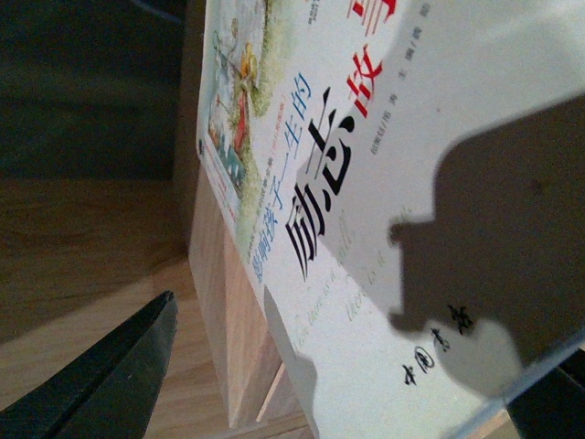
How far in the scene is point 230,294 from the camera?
228mm

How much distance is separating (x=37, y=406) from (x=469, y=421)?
74mm

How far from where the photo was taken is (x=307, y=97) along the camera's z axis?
0.107m

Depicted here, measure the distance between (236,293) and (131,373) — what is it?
0.143 meters

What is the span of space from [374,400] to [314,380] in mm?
30

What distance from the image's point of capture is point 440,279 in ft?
0.223

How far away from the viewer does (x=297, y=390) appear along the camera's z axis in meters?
0.127

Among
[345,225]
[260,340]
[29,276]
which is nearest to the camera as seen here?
[345,225]

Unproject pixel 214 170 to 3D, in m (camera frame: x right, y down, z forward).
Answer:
(-0.044, -0.030, 0.207)

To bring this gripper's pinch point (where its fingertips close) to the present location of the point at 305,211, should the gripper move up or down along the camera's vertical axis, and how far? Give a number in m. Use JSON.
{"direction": "up", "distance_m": 0.026}

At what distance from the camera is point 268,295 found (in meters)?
0.145

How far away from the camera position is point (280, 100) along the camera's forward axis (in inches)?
4.89

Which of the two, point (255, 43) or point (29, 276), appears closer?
point (255, 43)

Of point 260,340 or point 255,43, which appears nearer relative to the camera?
point 255,43

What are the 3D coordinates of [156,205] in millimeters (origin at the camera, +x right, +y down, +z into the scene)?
(-152, -20, 407)

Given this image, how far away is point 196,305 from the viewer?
1.034ft

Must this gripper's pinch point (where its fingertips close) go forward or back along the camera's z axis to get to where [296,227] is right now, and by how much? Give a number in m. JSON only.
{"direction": "forward", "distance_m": 0.020}

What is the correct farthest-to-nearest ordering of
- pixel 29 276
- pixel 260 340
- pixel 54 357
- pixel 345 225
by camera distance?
1. pixel 29 276
2. pixel 54 357
3. pixel 260 340
4. pixel 345 225

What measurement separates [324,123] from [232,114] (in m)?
0.084

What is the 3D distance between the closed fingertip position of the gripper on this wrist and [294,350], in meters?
0.034

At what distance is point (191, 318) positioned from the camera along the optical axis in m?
0.304

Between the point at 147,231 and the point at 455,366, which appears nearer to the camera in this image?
the point at 455,366

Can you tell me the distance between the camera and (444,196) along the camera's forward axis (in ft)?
0.216

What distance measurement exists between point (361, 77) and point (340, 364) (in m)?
0.075

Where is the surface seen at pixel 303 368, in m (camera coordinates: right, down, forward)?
(0.004, 0.048, 0.121)

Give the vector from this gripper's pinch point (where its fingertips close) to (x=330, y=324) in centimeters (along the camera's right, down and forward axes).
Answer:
(0.3, 0.6, 0.3)

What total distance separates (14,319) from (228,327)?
16.4 cm
